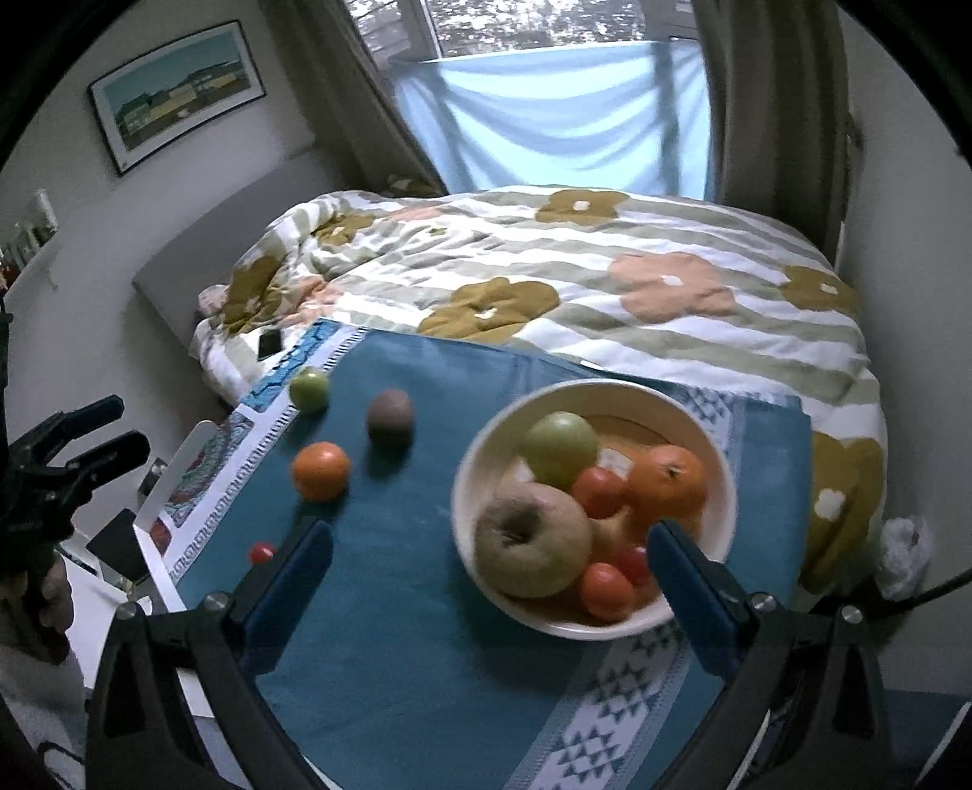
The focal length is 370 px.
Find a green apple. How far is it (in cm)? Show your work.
Position in the image: (559, 447)
Edges: (533, 475), (587, 421)
Span in the image = √((587 − 533)² + (475 − 421)²) = 76 px
Real span ≈ 5.3 cm
Distance = focal length × real span ÷ span in the image = 370 × 5.3 ÷ 76 = 25.8 cm
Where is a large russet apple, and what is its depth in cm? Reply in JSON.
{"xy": [532, 541], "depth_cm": 19.8}
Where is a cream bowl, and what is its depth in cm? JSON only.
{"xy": [717, 462], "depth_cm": 22.8}
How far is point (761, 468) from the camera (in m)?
0.24
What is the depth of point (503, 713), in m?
0.18
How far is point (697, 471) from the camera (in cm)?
20.9
